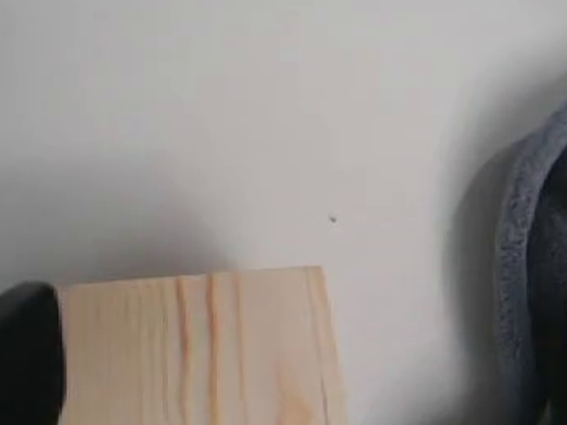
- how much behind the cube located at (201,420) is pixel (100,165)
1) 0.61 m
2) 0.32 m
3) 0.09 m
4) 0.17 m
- 3)
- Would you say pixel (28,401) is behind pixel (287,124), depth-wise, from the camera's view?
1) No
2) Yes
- 1)
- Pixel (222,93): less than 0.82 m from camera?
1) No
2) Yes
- 2)
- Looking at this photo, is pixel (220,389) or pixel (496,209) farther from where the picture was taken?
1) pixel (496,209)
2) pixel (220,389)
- 1)
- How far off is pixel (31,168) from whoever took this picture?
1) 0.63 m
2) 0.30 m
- 2)
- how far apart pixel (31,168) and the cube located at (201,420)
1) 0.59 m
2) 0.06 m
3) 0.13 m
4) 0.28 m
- 3)
